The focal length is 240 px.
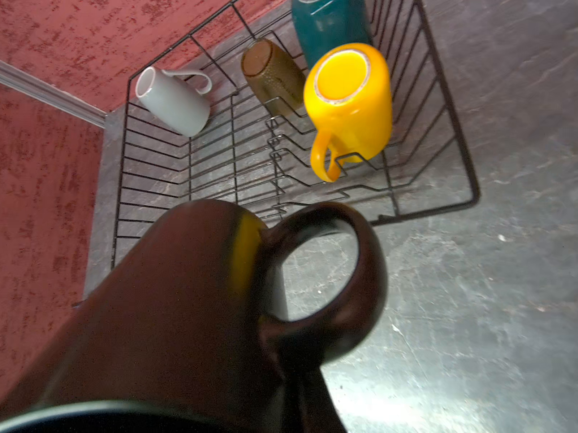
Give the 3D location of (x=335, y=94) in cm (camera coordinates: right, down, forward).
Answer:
(4.2, -10.5, 22.2)

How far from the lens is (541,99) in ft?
0.837

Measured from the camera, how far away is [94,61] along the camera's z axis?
0.561 m

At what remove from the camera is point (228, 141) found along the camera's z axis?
451 millimetres

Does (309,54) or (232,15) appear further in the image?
(232,15)

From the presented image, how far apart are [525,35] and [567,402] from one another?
337 millimetres

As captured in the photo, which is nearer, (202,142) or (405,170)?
(405,170)

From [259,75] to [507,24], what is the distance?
287 mm

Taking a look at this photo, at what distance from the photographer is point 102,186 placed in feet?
2.135

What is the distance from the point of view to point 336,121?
22.5 centimetres

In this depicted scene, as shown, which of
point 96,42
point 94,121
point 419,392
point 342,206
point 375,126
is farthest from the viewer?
point 94,121

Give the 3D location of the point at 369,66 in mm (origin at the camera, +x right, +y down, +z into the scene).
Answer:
(70, -122, 211)

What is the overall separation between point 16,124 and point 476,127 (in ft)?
3.099

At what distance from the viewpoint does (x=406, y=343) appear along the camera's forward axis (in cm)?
27.6

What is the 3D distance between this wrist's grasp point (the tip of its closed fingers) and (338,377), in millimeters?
256

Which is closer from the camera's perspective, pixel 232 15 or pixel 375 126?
pixel 375 126

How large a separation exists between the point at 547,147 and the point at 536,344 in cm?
17.6

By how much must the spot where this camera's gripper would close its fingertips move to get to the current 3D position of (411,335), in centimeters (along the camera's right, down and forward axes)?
(13.9, 7.4, 18.0)

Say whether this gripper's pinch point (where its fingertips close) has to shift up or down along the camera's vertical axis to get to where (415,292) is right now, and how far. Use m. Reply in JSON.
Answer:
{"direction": "down", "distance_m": 0.031}

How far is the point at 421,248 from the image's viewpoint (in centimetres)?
28.4

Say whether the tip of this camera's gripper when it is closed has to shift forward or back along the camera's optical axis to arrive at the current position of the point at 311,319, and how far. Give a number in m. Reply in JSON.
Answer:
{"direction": "back", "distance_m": 0.030}

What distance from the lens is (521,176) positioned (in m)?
0.253

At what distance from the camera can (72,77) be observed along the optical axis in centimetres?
60.3

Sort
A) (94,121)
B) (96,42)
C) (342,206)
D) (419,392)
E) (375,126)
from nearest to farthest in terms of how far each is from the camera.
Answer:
(342,206) < (375,126) < (419,392) < (96,42) < (94,121)

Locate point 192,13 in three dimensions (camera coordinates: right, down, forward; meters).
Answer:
(-0.195, -0.386, 0.475)

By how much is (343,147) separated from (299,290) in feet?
0.628

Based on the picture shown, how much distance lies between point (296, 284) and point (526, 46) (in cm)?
36.8
